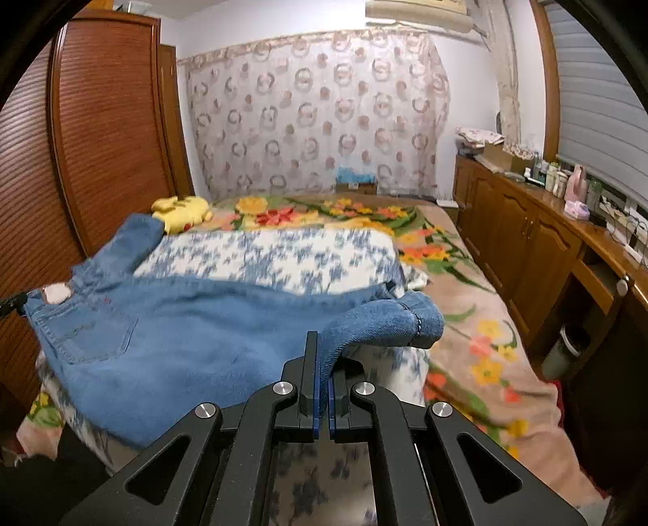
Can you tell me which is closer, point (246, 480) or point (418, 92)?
point (246, 480)

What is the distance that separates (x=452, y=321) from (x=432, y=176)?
172.5 centimetres

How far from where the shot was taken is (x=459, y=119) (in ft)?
5.093

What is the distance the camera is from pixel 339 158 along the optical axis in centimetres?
190.9

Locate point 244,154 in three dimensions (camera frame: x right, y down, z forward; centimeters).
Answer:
(-67.5, -106.8, 193.2)

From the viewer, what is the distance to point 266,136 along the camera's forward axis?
183.2 centimetres

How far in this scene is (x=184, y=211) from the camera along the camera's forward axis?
110.4 cm

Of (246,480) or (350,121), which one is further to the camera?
(350,121)

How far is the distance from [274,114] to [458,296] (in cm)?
191.1

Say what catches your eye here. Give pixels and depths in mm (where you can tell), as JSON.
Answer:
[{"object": "curtain", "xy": [316, 113], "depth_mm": 1705}, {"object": "pants", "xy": [182, 336]}, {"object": "leg", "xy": [389, 320]}, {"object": "floral blanket", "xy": [466, 344], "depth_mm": 500}]

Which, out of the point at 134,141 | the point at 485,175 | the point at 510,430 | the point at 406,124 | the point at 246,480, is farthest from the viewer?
the point at 406,124

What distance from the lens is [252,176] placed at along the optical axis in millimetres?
2044

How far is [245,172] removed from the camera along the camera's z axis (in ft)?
6.653

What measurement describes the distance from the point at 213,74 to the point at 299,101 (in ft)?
2.766

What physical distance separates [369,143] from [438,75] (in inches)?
34.27

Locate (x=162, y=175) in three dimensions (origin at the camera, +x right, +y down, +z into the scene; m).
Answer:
(-0.871, -0.558, 1.101)

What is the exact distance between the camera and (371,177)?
186.6cm

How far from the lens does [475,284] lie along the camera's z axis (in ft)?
2.269
